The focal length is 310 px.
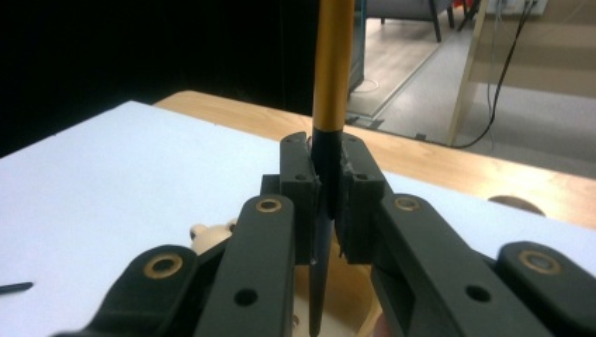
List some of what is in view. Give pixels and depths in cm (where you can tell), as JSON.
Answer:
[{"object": "cup", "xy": [352, 295]}, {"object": "gold ferrule", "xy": [333, 63], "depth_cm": 8.2}]

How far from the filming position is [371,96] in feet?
6.687

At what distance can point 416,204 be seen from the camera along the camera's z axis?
76 mm

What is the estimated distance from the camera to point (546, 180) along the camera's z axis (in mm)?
307

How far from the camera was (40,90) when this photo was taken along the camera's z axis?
3.029 feet

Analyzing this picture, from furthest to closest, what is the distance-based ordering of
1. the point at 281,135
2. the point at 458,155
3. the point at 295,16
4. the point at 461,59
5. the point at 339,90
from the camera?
1. the point at 461,59
2. the point at 295,16
3. the point at 281,135
4. the point at 458,155
5. the point at 339,90

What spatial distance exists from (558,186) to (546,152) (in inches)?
56.26

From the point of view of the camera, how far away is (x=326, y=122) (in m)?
0.090

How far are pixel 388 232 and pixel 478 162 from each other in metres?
0.324

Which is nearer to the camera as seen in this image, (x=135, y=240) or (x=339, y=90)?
(x=339, y=90)

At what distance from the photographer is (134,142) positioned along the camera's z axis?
396 mm

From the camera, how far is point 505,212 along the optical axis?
0.828 feet

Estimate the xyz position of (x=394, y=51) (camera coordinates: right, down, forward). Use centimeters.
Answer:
(87.0, -105.5, 274.4)

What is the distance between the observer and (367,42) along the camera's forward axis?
9.943 ft

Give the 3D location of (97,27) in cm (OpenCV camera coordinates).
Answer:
(-67.7, -47.8, 102.7)

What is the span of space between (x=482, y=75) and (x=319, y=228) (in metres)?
1.429

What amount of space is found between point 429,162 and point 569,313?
0.320 metres

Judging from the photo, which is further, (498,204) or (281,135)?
(281,135)
